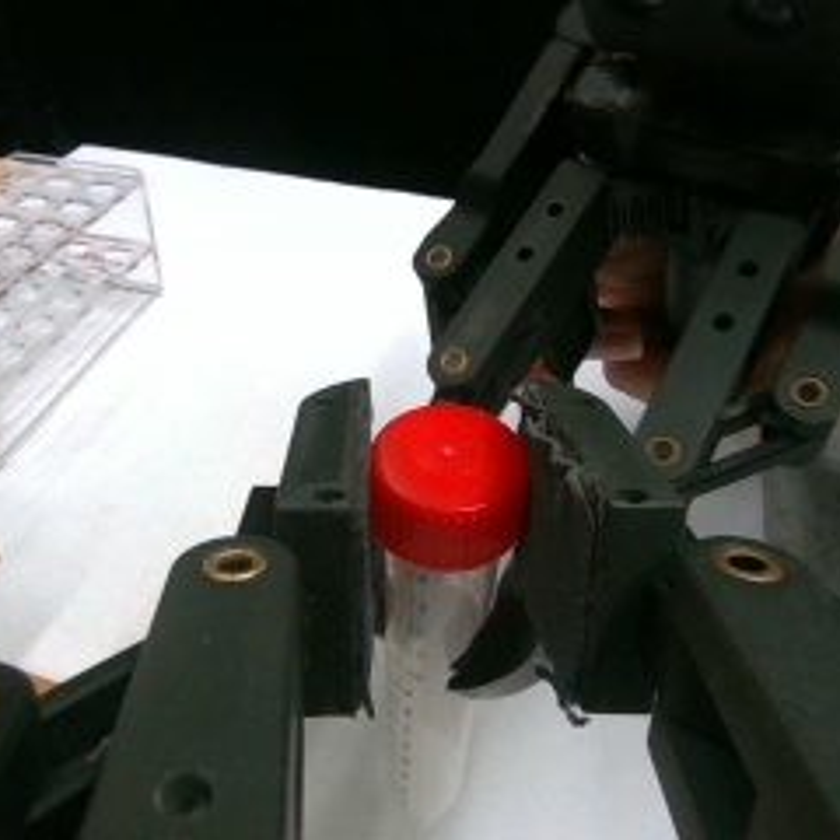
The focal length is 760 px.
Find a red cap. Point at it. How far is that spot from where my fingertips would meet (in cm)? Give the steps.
Where the fingertips would meet: at (439, 471), depth: about 11.4 cm
Red cap: at (449, 463), depth: about 9.3 cm
Ahead = object depth - fingertip depth = 9.3 - 11.4 = -2.1 cm
Right of the fingertips: about 0.0 cm
Down from the fingertips: about -0.2 cm
Total distance = sqrt(ahead^2 + right^2 + down^2) = sqrt((-2.1)^2 + 0.0^2 + (-0.2)^2) = 2.1 cm
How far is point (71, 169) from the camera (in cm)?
39.2
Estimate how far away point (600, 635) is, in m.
0.077
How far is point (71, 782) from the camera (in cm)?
6.3
